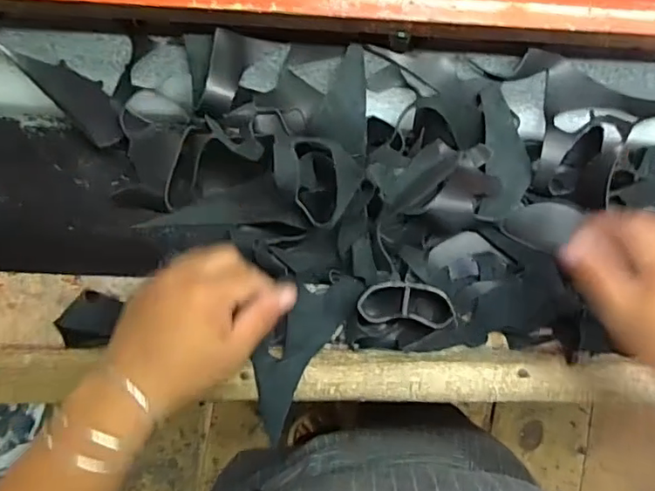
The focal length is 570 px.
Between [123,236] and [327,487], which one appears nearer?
[327,487]

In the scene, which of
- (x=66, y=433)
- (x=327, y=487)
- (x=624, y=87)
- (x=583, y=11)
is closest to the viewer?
(x=327, y=487)

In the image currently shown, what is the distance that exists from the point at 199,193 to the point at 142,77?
0.329 ft

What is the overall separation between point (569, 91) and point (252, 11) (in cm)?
27.4

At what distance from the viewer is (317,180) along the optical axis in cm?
48.2

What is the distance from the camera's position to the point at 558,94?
19.41 inches

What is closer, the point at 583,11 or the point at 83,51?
the point at 583,11

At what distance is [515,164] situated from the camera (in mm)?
474

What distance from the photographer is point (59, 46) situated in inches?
19.93

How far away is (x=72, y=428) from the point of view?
1.142 ft

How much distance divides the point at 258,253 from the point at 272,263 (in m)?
0.014

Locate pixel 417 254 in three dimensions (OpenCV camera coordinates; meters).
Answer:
(0.078, 0.008, 0.482)

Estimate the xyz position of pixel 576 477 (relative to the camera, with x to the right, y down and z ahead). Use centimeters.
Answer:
(60.8, 56.7, 129.0)

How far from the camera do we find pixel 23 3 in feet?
1.533

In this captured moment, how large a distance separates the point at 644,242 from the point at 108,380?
352mm

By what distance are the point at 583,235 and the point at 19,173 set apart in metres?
0.461

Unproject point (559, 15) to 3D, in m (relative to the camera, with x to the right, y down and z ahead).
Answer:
(0.184, -0.181, 0.447)

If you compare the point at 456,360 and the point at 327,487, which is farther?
the point at 456,360

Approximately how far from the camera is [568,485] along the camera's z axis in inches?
50.67

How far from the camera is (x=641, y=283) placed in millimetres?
352

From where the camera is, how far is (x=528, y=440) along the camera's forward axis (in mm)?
1328

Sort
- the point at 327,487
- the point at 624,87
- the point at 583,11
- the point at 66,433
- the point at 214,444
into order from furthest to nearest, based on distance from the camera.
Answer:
the point at 214,444 > the point at 624,87 > the point at 583,11 > the point at 66,433 > the point at 327,487

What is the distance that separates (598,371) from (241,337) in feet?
0.971
